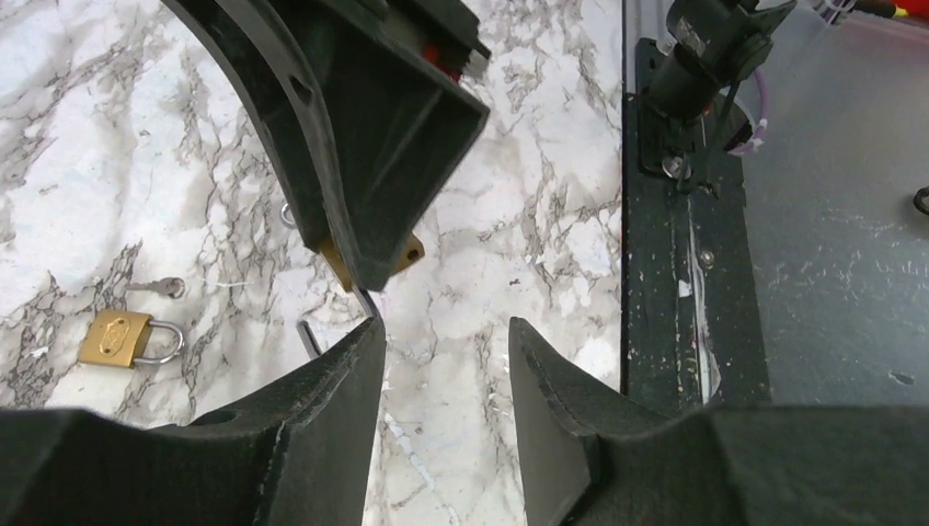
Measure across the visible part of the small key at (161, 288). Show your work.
Physical size ≈ 3.8 cm
Endpoints: (127, 288), (184, 288)
Size in pixels = 184 - 127 = 57 px
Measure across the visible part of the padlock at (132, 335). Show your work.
Physical size ≈ 3.6 cm
Endpoints: (129, 367), (135, 312)
Size in pixels = √((135 - 129)² + (367 - 312)²) = 55 px
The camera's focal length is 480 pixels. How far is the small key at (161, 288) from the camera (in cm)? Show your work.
Distance = focal length · physical size / size in pixels = 480 · 3.8 / 57 = 32.0 cm
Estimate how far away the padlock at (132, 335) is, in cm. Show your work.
Distance = focal length · physical size / size in pixels = 480 · 3.6 / 55 = 31.4 cm
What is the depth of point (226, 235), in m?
0.362
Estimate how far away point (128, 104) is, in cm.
39.6
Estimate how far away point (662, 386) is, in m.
0.373
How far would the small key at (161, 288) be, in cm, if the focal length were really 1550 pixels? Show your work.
Distance = focal length · physical size / size in pixels = 1550 · 3.8 / 57 = 103.3 cm
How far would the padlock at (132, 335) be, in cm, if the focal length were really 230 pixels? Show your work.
Distance = focal length · physical size / size in pixels = 230 · 3.6 / 55 = 15.1 cm
